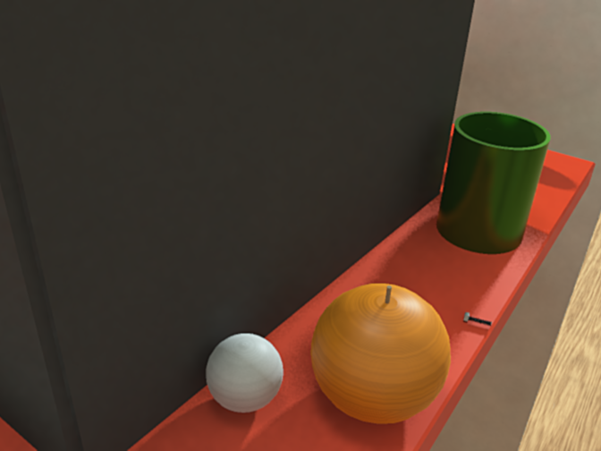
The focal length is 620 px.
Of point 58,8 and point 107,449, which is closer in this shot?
point 58,8

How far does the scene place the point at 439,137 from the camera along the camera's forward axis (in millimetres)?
524

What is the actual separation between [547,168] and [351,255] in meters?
0.28

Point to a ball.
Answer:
(244,372)

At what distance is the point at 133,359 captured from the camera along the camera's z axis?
305 millimetres

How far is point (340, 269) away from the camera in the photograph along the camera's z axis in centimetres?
45.9

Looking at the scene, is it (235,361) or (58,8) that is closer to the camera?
(58,8)

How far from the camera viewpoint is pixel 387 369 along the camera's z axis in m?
0.31

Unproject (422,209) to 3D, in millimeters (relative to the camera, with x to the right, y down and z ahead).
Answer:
(109, -14, 550)

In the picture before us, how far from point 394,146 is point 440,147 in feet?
0.30

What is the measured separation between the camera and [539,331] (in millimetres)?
946

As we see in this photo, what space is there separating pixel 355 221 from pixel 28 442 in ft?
0.82

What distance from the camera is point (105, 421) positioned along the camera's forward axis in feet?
1.00

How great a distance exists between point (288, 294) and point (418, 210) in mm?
186

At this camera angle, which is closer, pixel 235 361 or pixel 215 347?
pixel 235 361

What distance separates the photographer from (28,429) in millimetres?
320

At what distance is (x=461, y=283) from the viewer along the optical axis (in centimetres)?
46.1

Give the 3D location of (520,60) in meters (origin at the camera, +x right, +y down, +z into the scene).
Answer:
(0.283, -0.211, 0.789)

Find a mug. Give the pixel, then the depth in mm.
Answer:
[491, 181], 461 mm
